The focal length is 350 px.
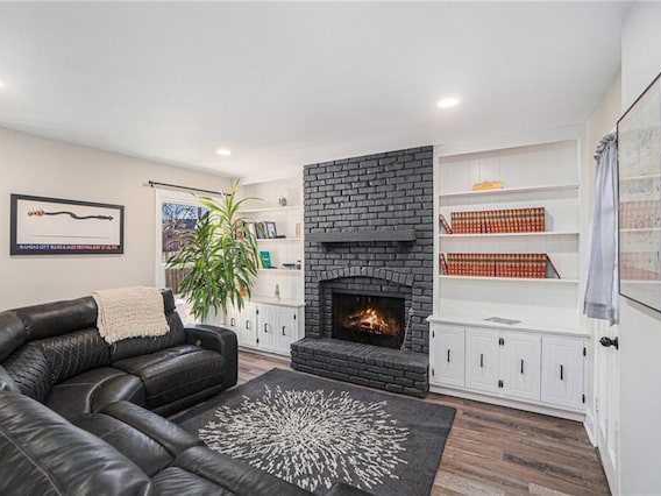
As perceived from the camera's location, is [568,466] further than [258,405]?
No

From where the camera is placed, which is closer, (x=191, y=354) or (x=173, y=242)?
(x=191, y=354)

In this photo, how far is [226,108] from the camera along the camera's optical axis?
2649 mm

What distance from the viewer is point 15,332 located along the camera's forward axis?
2.31 metres

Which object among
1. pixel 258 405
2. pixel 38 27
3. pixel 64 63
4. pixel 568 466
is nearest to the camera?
pixel 38 27

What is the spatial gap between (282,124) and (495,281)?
103 inches

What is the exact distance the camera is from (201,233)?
13.7 ft

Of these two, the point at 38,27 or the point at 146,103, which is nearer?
the point at 38,27

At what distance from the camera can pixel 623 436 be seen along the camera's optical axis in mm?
1689

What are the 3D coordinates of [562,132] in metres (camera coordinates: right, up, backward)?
(2.04, 1.02, -3.21)

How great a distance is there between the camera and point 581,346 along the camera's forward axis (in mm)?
3002

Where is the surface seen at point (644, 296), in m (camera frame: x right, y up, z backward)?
(1.15, -0.18, -1.35)

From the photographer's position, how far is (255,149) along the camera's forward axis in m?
3.78

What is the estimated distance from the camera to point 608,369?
235 centimetres

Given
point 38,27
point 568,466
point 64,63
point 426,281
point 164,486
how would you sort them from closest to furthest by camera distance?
point 164,486 < point 38,27 < point 64,63 < point 568,466 < point 426,281

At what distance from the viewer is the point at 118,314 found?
310cm

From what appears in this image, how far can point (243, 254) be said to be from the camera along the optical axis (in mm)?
4185

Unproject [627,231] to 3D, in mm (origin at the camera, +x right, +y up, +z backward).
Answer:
(1256, 71, -1553)

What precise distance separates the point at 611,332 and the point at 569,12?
1.92 meters

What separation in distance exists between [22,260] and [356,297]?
11.2 ft

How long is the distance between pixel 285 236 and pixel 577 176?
11.2 ft

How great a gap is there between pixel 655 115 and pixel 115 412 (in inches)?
115

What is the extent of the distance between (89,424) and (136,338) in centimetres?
134
